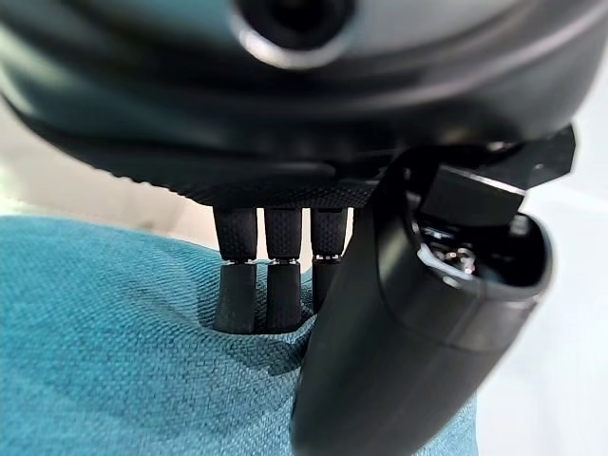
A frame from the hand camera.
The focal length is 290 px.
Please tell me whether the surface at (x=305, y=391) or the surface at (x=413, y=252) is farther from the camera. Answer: The surface at (x=305, y=391).
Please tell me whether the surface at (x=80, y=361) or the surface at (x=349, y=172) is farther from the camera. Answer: The surface at (x=80, y=361).
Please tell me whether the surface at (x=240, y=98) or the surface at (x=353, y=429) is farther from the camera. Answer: The surface at (x=353, y=429).
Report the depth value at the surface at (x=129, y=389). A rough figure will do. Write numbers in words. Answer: Four inches.
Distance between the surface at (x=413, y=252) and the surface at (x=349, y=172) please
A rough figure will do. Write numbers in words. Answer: One inch.
